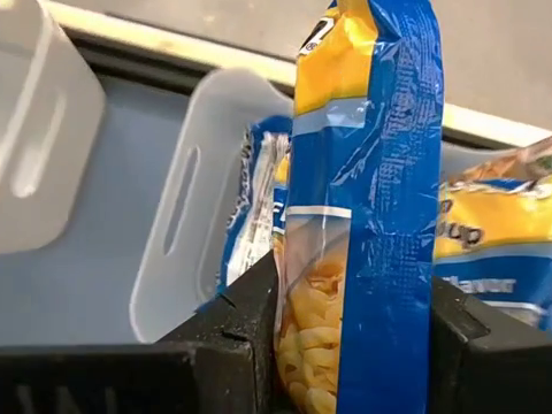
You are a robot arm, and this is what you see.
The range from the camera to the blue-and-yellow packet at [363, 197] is 68 millimeters.
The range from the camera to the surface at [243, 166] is 231 millimeters.
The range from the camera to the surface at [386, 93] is 69 millimeters.
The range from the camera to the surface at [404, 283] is 67 millimeters.
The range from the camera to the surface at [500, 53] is 298 millimeters.
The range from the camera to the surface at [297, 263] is 76 millimeters.
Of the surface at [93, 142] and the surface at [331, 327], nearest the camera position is the surface at [331, 327].
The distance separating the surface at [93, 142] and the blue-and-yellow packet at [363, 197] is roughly 240 millimeters.
